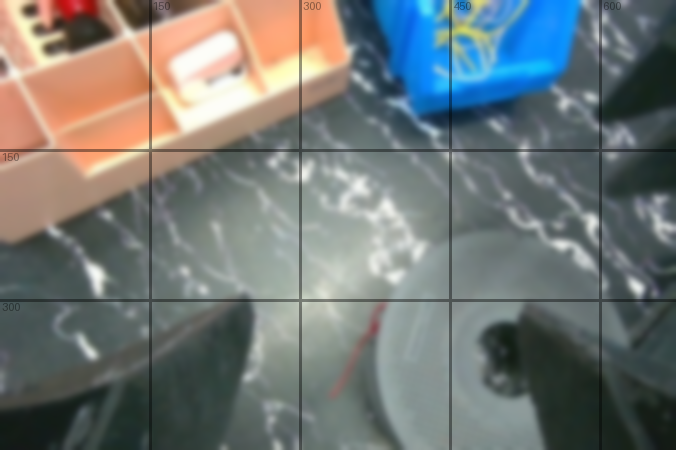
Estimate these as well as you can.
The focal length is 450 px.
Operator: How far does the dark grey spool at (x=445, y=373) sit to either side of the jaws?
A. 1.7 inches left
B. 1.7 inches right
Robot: B
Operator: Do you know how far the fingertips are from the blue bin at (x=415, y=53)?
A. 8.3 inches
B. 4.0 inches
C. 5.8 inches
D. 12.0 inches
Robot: D
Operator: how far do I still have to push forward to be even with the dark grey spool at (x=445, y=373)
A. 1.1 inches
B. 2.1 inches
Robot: B
